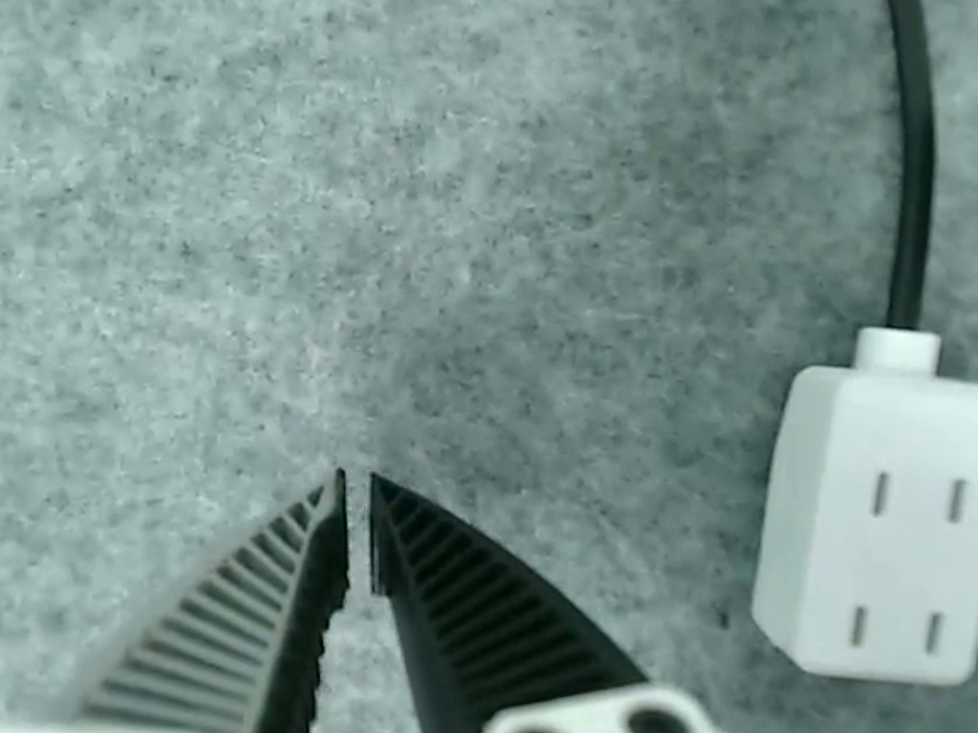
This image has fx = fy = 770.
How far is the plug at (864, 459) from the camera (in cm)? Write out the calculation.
Real size ≈ 5.6 cm
Opposite edges: (864, 329), (864, 677)
Size in the image = 677 − 329 = 348 px
Depth = focal length × real size ÷ size in the image = 770 × 5.6 ÷ 348 = 12.4 cm
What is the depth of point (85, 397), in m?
0.14
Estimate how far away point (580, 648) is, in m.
0.09
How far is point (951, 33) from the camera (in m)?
0.14
